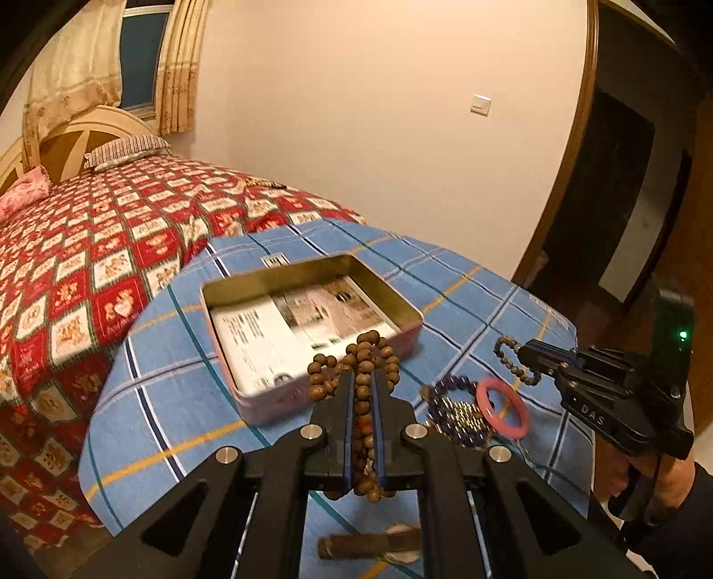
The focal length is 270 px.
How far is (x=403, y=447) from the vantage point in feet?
0.243

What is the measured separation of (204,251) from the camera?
1.155 feet

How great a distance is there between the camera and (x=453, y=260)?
0.473 m

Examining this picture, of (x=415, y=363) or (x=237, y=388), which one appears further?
(x=415, y=363)

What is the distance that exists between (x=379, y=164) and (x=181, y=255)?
127.6 centimetres

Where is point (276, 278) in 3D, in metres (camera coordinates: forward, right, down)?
(0.314, -0.099, -0.034)

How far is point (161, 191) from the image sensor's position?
0.627 metres

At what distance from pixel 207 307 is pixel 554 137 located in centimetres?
137.3

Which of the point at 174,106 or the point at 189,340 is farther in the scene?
the point at 174,106

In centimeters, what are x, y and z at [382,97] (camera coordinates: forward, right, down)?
(113.9, 12.2, -111.1)

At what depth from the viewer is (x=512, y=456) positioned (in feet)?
0.201

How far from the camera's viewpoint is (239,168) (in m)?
2.028

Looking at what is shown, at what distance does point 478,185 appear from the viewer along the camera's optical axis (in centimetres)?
112.3

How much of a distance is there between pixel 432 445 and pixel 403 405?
0.025 metres

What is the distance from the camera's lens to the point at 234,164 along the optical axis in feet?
6.681

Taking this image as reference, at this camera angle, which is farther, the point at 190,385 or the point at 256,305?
the point at 256,305

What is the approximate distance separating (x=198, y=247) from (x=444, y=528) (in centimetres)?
46.9

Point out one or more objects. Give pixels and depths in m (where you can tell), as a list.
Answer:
- blue checked cloth [178, 419]: 0.178 m
- dark purple bead bracelet [448, 385]
- brown wooden bead strand [361, 356]
- open pink tin [408, 319]
- pink bangle [503, 408]
- red patterned bedspread [89, 250]
